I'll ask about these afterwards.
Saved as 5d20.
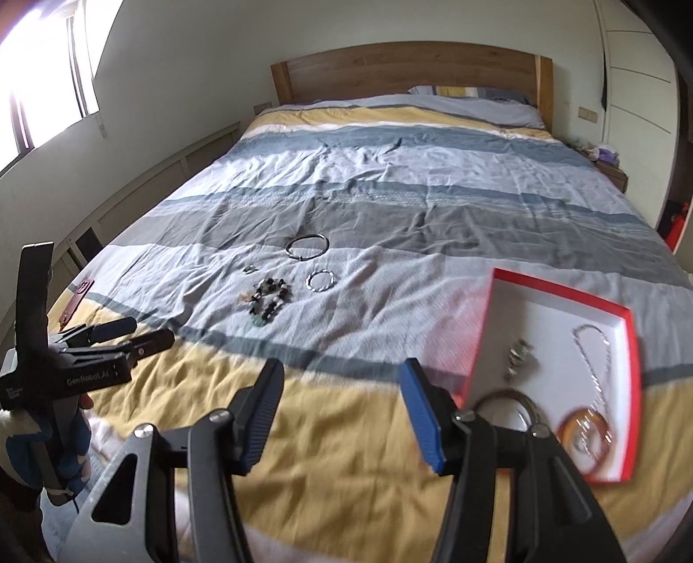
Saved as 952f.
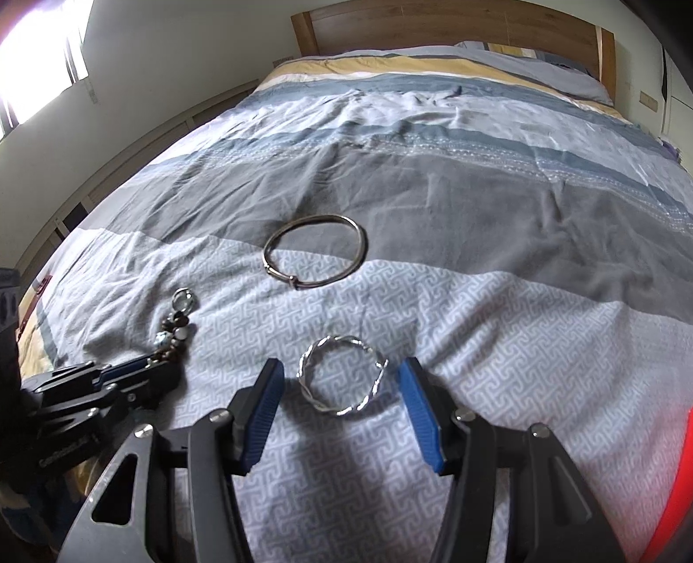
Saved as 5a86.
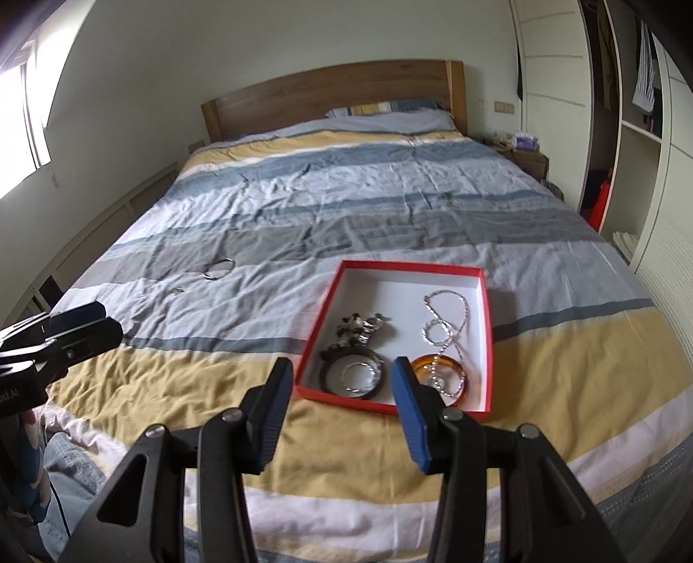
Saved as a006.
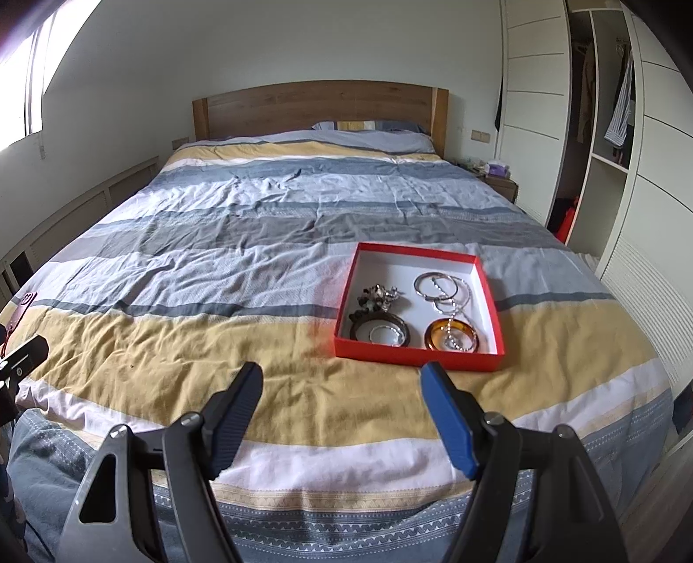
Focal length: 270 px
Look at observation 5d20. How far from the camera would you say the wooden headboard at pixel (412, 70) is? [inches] 48.9
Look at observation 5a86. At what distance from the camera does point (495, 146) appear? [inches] 54.6
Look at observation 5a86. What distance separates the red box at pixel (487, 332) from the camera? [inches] 10.9
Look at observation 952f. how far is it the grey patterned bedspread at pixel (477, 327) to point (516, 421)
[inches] 1.9
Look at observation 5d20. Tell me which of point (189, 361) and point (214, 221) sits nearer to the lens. point (189, 361)
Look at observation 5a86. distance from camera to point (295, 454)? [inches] 9.1
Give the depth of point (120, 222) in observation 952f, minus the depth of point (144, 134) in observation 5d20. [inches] -30.1
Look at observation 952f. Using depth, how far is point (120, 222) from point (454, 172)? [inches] 18.8
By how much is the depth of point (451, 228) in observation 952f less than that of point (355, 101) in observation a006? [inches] 55.0
